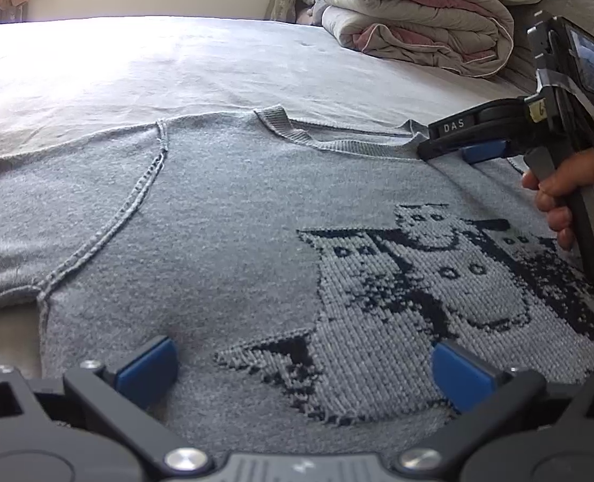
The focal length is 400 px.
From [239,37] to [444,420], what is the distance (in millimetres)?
893

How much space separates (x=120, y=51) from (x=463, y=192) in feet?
1.951

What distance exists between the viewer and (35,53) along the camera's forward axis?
22.62 inches

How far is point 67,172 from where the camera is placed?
0.753ft

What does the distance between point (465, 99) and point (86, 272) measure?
697 millimetres

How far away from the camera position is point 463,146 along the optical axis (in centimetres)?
28.1

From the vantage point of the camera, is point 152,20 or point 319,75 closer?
point 319,75

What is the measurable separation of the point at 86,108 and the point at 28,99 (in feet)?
0.313

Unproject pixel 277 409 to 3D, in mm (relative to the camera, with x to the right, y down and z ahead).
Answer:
(-7, 57, 126)

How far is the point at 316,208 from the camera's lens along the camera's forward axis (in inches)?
9.42

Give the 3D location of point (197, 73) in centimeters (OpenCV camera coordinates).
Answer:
(-13.3, -22.4, 49.0)

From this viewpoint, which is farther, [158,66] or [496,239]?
[158,66]

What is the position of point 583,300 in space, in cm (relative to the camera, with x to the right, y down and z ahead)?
(17.9, 3.6, 20.2)

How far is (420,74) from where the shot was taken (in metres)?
0.779

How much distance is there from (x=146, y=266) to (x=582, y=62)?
29.0 cm

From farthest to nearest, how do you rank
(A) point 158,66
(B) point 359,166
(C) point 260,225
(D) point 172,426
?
(A) point 158,66 → (B) point 359,166 → (C) point 260,225 → (D) point 172,426

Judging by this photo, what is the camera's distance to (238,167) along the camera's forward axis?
0.870 feet

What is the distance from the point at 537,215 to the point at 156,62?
0.534 meters

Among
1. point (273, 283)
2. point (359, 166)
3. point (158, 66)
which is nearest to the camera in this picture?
point (273, 283)

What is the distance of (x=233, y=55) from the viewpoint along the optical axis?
0.627 m

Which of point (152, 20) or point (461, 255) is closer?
point (461, 255)

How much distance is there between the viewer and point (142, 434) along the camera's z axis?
0.215 ft

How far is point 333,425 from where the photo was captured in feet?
0.406
